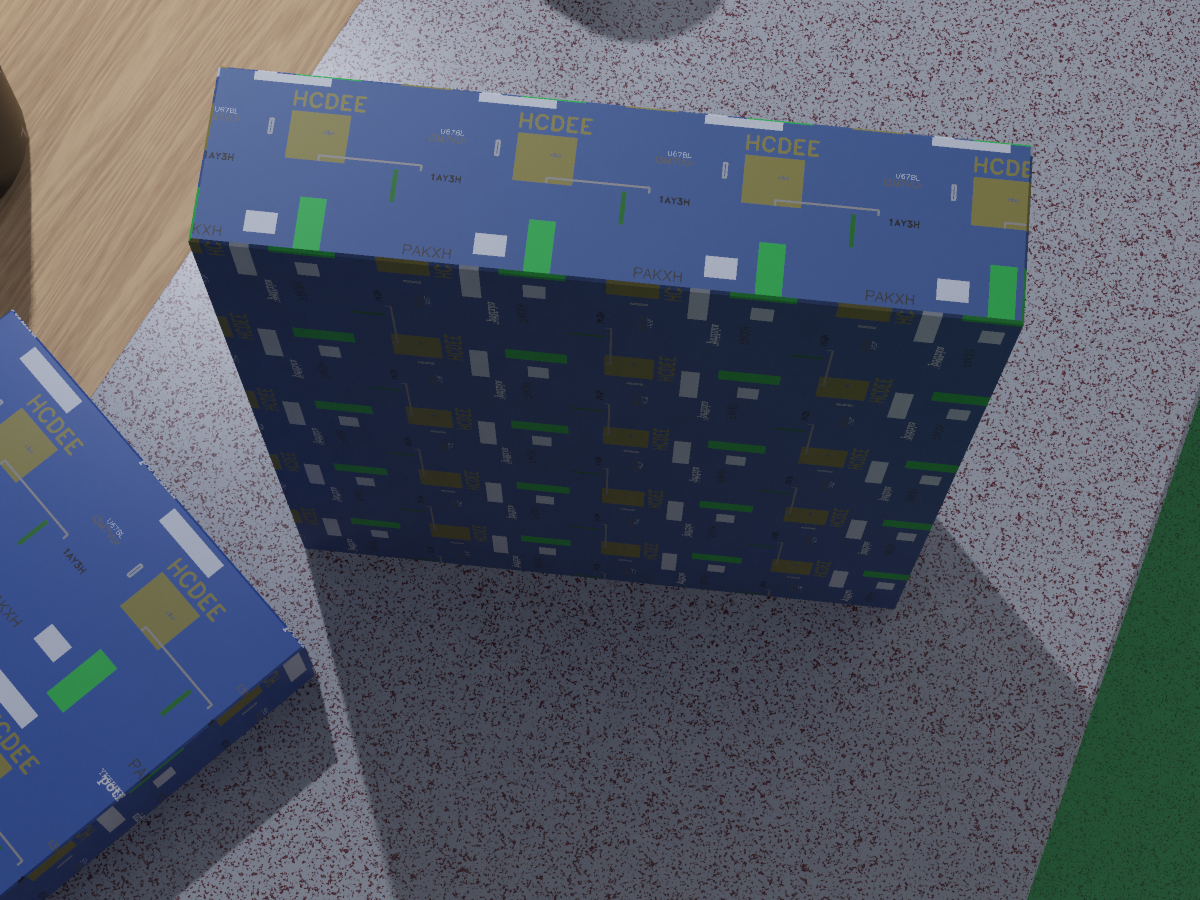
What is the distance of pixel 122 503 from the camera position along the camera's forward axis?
880 mm

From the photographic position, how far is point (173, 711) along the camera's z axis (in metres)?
0.856

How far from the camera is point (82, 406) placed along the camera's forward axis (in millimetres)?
892

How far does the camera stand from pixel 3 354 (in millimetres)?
898

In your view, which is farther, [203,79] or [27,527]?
[203,79]

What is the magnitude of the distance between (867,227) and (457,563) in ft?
1.015

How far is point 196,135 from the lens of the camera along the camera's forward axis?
0.973 m

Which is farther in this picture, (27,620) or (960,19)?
(960,19)

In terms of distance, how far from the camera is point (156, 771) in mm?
851

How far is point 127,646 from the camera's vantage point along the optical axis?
0.863m

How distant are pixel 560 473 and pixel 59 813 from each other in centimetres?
21.3

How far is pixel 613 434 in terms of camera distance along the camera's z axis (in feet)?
2.489

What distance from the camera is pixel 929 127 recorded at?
0.976m

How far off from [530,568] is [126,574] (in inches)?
5.80

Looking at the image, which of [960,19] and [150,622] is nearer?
[150,622]

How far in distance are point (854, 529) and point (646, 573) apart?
104 mm

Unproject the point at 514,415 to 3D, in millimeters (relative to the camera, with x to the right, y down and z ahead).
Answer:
(-26, -11, 752)

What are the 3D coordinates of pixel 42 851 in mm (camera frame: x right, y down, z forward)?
(-190, 137, 840)

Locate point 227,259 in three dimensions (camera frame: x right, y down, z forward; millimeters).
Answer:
(-99, -51, 657)

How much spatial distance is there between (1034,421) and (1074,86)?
0.472ft

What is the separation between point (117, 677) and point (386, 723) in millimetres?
100
